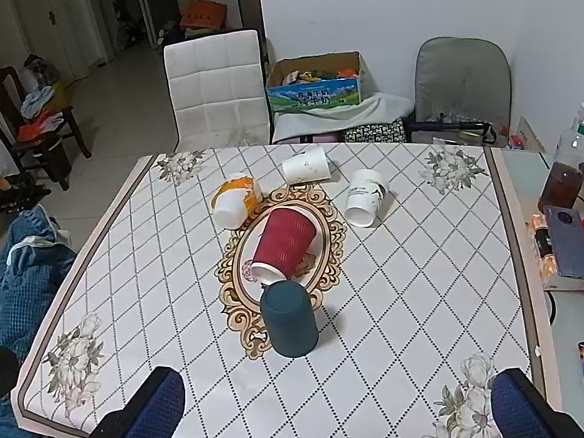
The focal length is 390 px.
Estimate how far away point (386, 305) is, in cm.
60.1
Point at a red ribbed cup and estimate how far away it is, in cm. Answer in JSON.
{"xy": [282, 239], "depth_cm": 61.1}
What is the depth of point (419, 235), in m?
0.691
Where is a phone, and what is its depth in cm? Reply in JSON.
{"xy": [569, 244], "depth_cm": 57.7}
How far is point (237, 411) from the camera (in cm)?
49.6
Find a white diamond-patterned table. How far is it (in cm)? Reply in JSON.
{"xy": [402, 288], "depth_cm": 62.0}
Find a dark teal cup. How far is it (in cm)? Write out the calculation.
Pixel: (288, 319)
Endpoints: (265, 326), (314, 312)
Size in the image = √((314 − 265)² + (326 − 312)²) = 51 px
Physical size ≈ 6.8 cm
Depth = focal length × physical size / size in the image = 390 × 6.8 / 51 = 52.0 cm
